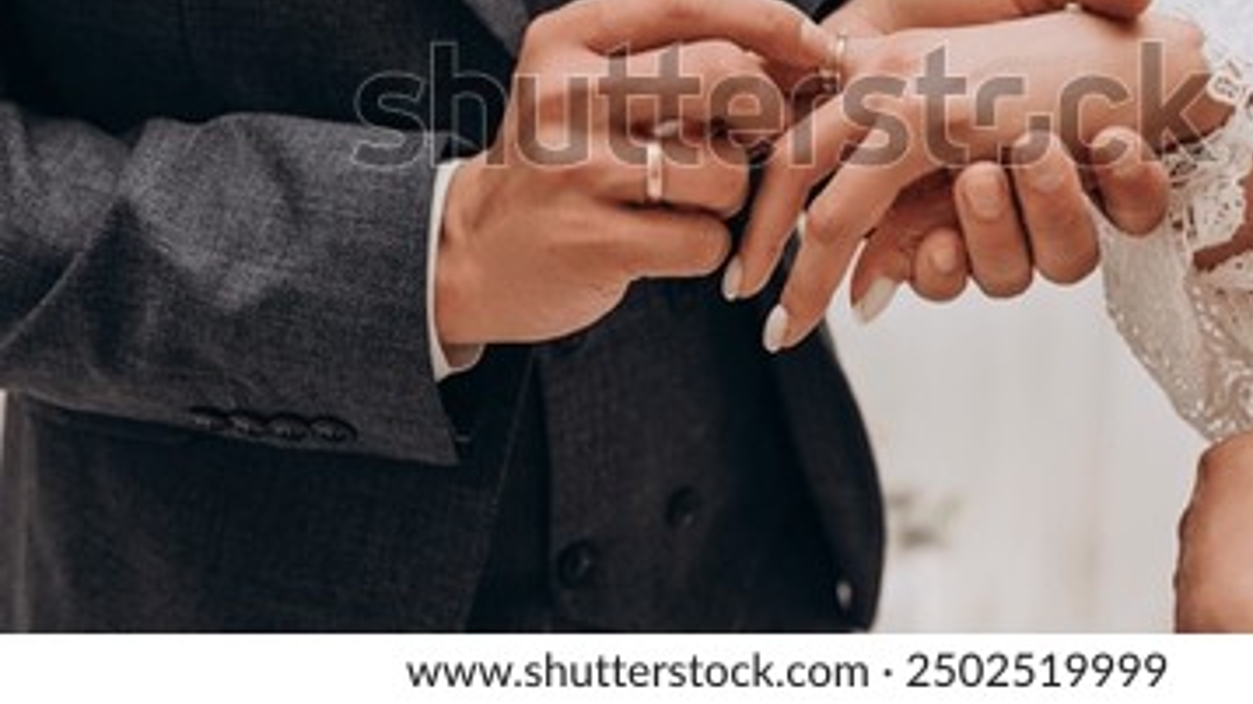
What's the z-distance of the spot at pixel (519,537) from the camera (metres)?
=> Approx. 1.064 metres
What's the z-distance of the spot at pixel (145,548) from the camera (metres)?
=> Approx. 1.054 metres
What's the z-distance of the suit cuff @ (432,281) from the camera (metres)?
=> Approx. 0.954 metres
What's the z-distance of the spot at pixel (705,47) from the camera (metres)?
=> Approx. 0.929 metres
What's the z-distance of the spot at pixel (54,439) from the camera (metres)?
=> Approx. 1.075 metres
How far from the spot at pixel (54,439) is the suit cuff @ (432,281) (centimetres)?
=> Approx. 21.5 centimetres
